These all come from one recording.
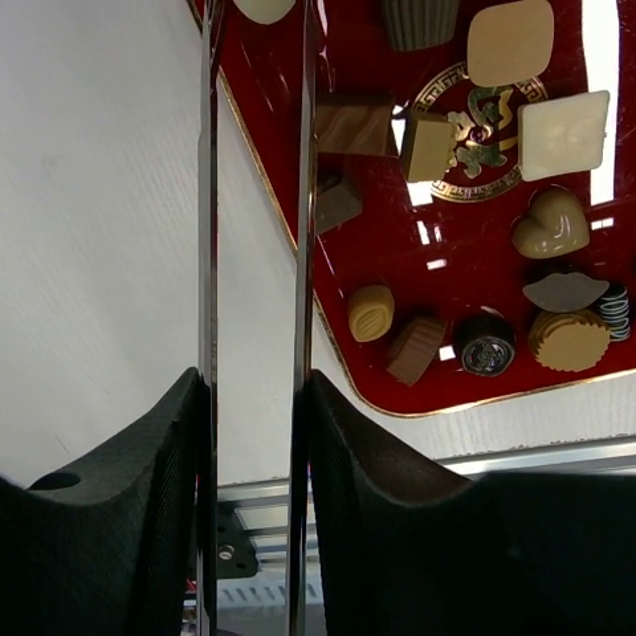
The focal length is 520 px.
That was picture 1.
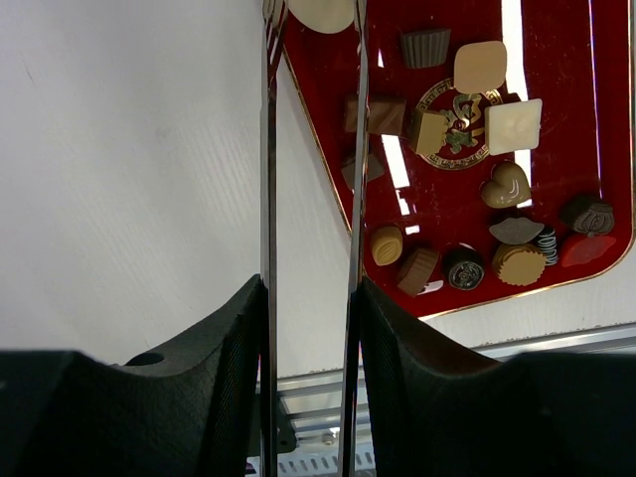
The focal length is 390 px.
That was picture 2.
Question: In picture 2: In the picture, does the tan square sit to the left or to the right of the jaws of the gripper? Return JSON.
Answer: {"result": "right"}

